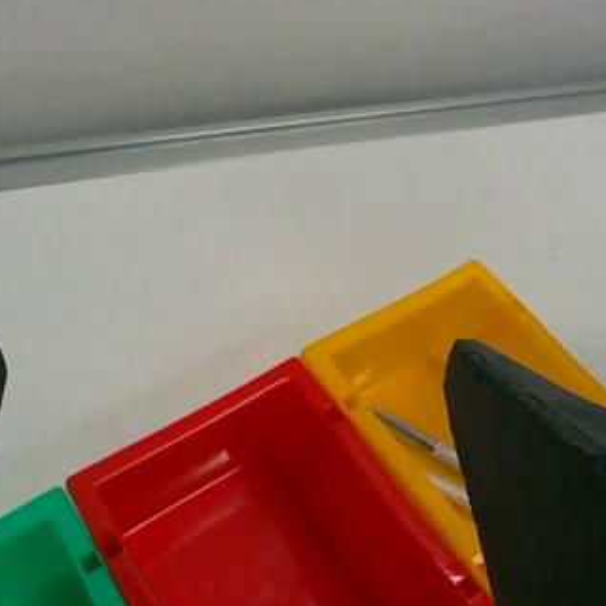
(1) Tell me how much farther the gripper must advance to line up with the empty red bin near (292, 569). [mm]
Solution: 34 millimetres
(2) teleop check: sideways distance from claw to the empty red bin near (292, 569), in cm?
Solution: right by 2.7 centimetres
